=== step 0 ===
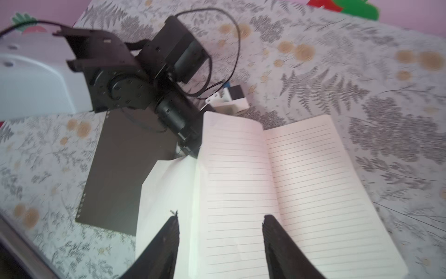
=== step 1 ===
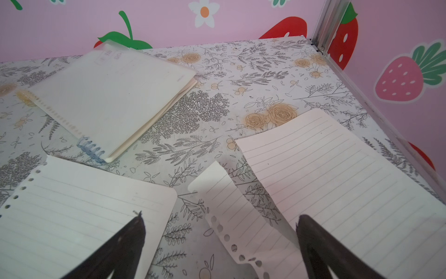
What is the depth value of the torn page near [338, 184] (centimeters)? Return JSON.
{"value_cm": 17.3}
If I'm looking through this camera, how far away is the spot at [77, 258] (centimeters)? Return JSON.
{"value_cm": 14.2}
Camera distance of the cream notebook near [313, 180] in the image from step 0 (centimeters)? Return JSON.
{"value_cm": 27.6}
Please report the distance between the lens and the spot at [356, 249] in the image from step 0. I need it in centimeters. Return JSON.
{"value_cm": 25.0}
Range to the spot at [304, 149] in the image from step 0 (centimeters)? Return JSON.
{"value_cm": 28.9}
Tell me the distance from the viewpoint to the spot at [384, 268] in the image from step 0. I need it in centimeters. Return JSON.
{"value_cm": 24.2}
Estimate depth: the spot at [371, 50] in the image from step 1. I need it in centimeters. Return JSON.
{"value_cm": 27.4}
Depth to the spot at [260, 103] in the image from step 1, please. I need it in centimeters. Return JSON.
{"value_cm": 25.8}
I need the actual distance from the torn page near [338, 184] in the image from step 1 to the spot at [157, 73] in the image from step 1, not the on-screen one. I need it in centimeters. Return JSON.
{"value_cm": 32.4}
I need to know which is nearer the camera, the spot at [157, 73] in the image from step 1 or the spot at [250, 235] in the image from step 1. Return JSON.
{"value": "spot at [250, 235] in the image from step 1"}
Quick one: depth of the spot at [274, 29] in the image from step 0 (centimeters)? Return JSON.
{"value_cm": 34.8}
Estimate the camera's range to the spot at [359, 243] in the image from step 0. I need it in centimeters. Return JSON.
{"value_cm": 25.1}
